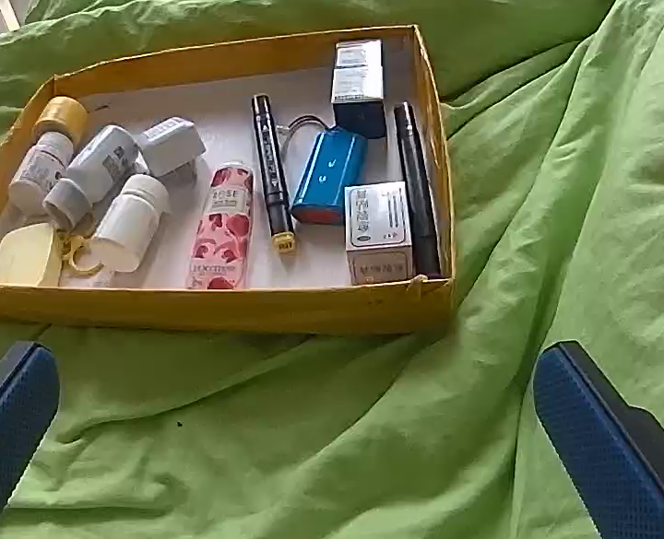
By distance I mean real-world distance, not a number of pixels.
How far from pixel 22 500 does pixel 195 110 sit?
30.8 cm

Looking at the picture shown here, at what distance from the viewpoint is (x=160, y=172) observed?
1.163 feet

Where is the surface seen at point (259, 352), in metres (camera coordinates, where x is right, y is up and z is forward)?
(-0.038, -0.045, 0.299)

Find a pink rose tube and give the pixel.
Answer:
(221, 226)

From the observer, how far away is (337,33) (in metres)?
0.394

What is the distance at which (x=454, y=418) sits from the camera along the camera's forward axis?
248 mm

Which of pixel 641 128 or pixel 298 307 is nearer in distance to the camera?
pixel 641 128

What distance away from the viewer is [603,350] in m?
0.173

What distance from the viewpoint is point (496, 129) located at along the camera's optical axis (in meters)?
0.349

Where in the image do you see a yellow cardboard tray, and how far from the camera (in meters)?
[195, 306], 0.280 meters

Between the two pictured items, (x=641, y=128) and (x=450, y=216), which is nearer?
(x=641, y=128)

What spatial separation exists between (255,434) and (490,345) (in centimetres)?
12.1

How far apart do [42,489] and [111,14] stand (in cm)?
40.7

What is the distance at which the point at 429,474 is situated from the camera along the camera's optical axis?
0.801 ft

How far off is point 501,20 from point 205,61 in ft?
0.765

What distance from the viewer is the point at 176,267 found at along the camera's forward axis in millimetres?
334

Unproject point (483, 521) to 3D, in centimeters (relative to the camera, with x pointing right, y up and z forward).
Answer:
(6.9, -11.6, 23.5)

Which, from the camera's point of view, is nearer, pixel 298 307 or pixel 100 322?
pixel 298 307

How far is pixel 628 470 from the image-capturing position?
0.076m
